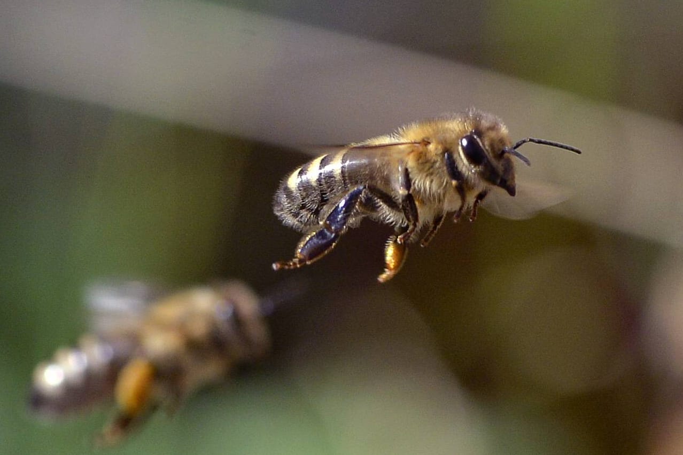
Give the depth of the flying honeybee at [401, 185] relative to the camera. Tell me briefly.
The camera is 5 centimetres from the flying honeybee at [401, 185].
